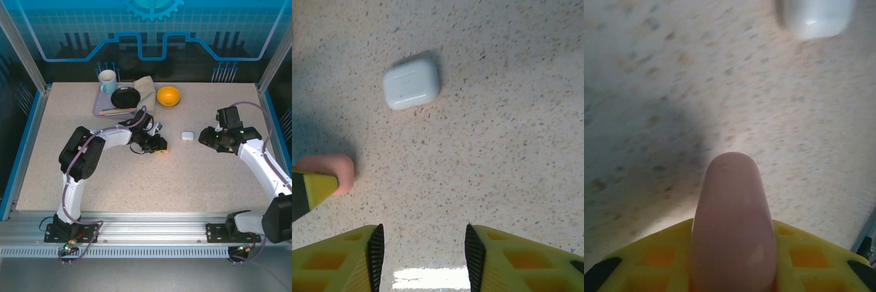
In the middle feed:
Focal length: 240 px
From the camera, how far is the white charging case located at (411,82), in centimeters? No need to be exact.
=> 23
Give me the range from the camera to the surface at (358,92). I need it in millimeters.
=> 277
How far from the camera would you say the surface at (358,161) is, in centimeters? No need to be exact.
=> 28
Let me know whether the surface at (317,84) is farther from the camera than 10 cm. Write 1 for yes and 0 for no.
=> 1
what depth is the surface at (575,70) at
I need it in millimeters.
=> 209
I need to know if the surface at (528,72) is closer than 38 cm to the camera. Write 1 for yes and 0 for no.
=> 1
